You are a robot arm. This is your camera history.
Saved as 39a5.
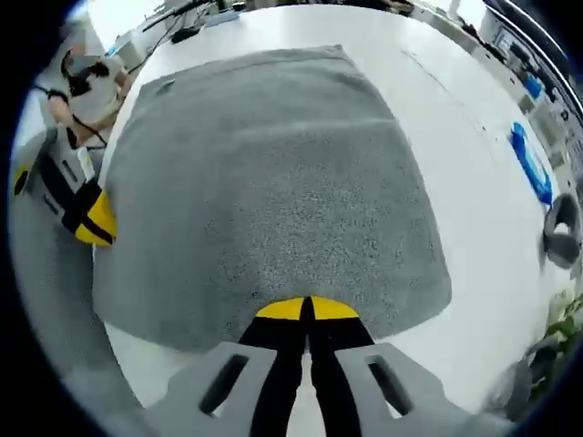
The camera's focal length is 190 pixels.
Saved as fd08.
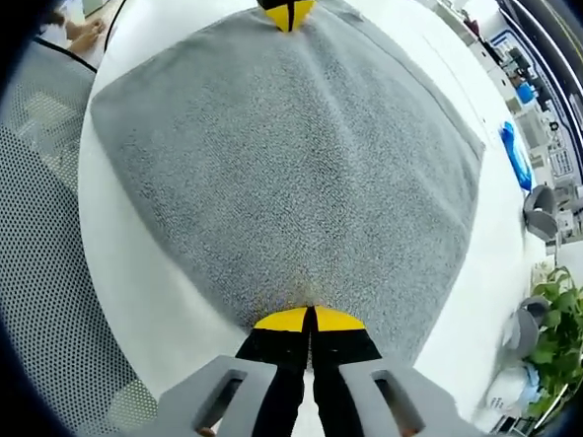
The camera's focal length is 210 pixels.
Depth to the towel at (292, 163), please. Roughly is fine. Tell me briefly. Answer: Its depth is about 131 millimeters.
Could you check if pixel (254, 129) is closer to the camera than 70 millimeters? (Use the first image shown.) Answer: No
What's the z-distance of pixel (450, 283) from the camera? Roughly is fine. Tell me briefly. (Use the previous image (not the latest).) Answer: Maybe 122 millimeters.
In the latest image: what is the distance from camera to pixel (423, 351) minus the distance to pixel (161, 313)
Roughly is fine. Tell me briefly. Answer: 35 millimeters behind.
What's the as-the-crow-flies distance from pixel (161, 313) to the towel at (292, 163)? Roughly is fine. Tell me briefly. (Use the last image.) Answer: Best guess: 128 millimeters.
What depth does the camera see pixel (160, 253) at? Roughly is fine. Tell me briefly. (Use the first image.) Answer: The depth is 127 millimeters.
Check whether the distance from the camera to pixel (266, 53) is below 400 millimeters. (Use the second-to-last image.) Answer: Yes
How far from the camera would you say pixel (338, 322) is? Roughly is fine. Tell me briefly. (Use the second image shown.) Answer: About 86 millimeters from the camera.
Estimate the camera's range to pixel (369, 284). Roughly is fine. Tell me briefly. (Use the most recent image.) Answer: It's roughly 131 millimeters from the lens.
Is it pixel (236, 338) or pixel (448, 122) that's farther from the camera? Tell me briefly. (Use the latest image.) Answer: It's pixel (448, 122).
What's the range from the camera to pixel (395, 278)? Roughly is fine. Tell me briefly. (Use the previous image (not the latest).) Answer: The camera is 125 millimeters from pixel (395, 278).
